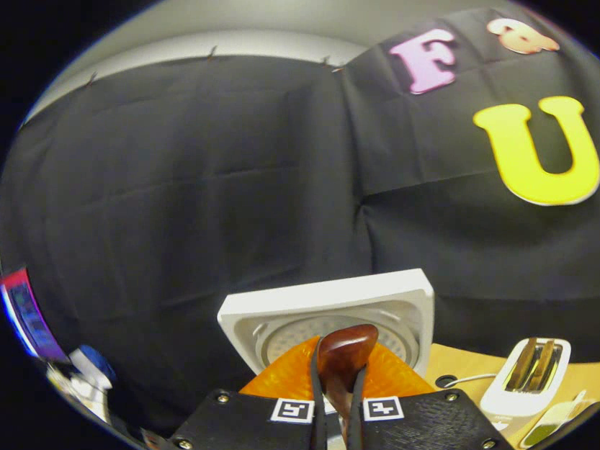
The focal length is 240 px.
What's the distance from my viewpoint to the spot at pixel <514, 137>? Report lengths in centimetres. 33.1 centimetres.
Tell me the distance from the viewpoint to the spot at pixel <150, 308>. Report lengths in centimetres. 63.6 centimetres.
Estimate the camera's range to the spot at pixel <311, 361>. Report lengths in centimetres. 10.0 centimetres.
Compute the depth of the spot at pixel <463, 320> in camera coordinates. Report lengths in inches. 19.8 inches.
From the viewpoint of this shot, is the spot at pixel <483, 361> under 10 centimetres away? Nope.
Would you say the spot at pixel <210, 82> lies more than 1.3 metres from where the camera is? Nope.
